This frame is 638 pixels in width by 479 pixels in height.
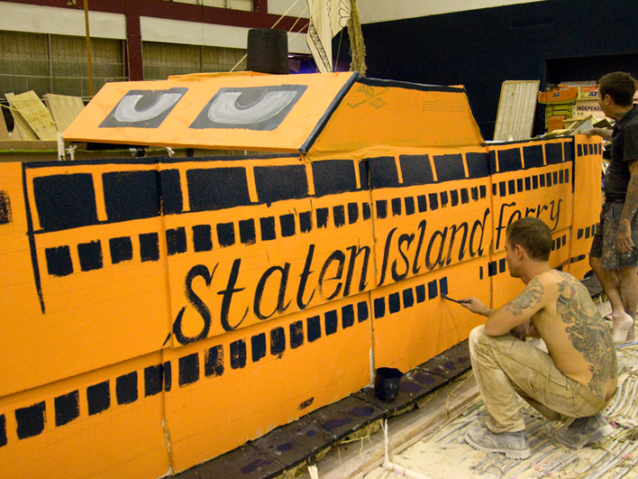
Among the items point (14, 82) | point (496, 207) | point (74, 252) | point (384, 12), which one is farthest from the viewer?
point (384, 12)

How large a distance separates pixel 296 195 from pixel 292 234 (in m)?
0.19

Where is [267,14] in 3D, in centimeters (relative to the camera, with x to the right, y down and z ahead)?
(-157, -679, 1602)

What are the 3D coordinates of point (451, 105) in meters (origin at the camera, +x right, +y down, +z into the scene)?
(0.93, -0.94, 3.74)

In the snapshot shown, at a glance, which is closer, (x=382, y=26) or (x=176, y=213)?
(x=176, y=213)

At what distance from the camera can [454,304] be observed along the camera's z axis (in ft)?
12.1

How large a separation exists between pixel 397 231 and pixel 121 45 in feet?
42.4

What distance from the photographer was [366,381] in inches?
121

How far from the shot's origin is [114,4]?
1315 centimetres

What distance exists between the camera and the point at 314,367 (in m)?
2.76

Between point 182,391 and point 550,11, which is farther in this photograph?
point 550,11

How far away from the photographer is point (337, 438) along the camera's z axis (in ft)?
8.32

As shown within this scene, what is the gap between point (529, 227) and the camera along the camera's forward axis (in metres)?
2.76

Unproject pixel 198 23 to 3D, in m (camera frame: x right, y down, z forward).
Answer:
(-3.31, -5.94, 14.56)

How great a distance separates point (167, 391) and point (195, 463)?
1.25 ft

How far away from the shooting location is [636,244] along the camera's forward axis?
4280mm

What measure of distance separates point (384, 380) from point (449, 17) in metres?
15.1

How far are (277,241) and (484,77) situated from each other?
1469cm

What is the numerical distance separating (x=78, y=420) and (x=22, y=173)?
92cm

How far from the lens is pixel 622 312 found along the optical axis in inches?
168

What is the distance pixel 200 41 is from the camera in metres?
14.6

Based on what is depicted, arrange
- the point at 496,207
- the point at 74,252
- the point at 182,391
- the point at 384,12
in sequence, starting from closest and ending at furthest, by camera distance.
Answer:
the point at 74,252, the point at 182,391, the point at 496,207, the point at 384,12

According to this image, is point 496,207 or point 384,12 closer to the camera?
point 496,207
